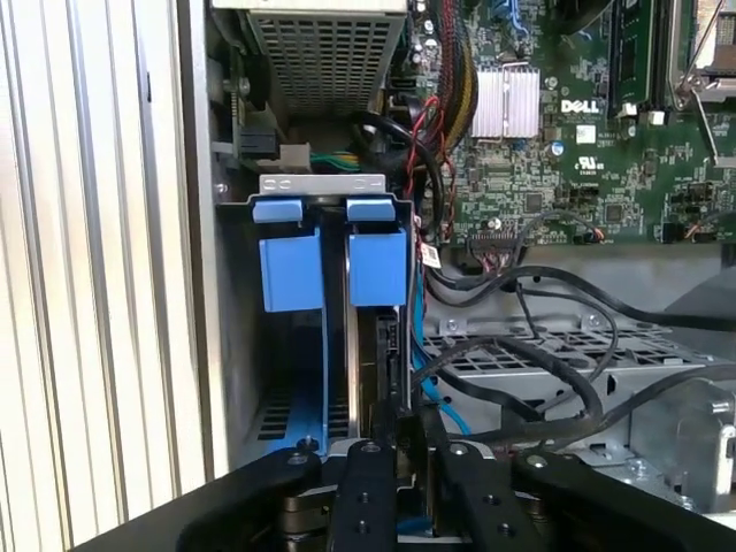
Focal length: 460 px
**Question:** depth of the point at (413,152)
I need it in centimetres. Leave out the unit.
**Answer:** 20.3

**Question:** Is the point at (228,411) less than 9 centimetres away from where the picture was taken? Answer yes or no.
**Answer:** no

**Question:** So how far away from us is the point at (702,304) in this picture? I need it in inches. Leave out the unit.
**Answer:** 10.4

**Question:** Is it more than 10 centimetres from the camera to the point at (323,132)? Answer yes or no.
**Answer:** yes

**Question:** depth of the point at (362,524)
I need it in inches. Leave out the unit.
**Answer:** 3.1

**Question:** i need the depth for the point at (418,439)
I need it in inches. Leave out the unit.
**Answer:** 5.0

